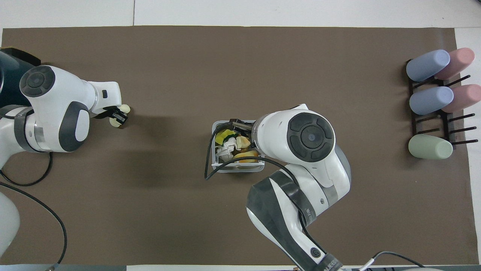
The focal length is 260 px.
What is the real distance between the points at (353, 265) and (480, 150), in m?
0.57
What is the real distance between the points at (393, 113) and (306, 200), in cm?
65.0
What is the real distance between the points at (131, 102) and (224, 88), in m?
0.32
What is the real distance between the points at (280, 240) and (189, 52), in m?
0.72
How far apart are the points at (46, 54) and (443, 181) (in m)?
1.40
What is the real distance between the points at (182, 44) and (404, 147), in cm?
82.1
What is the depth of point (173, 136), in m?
0.85
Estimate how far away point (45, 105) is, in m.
0.50
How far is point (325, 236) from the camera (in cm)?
81.9
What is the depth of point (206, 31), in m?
0.89
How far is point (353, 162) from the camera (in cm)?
84.4
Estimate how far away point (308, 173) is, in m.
0.40
